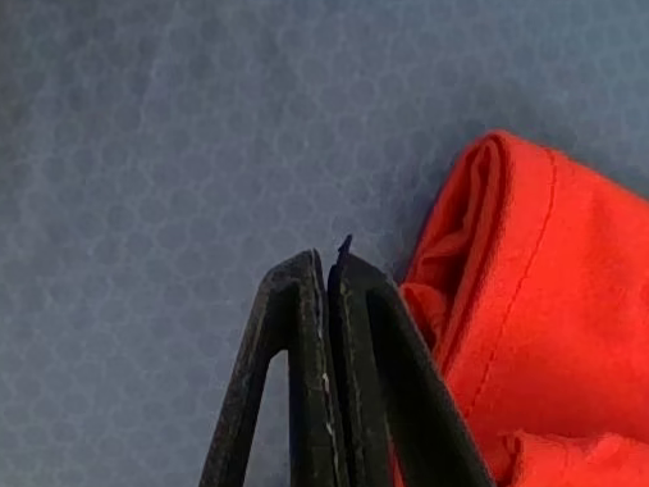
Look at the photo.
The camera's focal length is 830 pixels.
What's the distance to the spot at (598,14) from the camera position? 231mm.
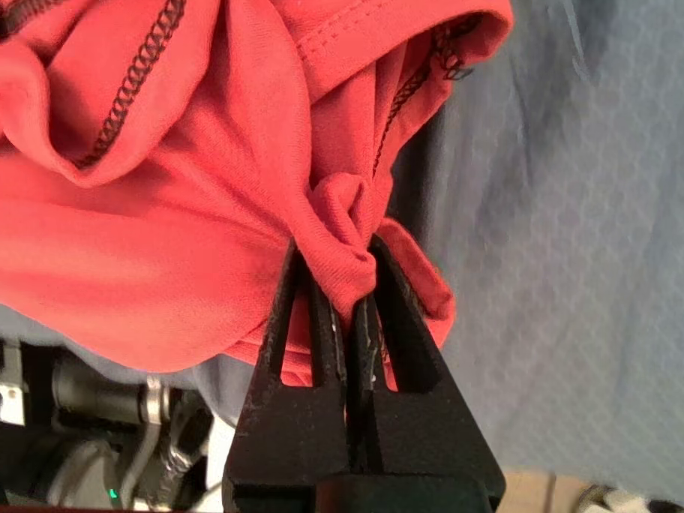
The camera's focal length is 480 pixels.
What's the distance to the spot at (664,375) from the camera position? 191mm.
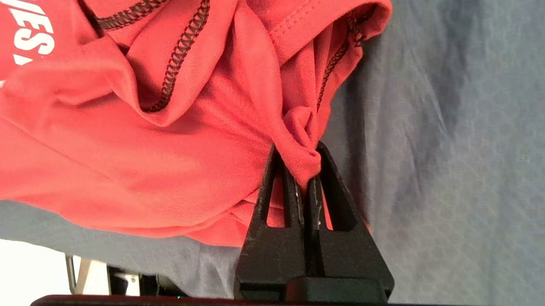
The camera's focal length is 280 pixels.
What's the distance to the spot at (90,274) from the camera position? 654mm.
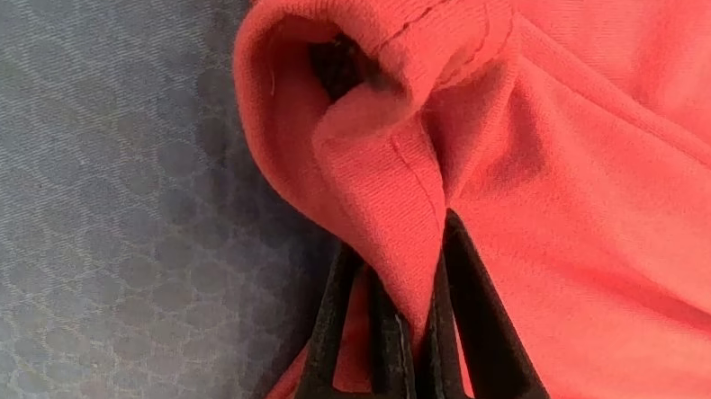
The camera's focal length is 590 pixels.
What's the distance to the spot at (20,20) from the camera position? 92mm.
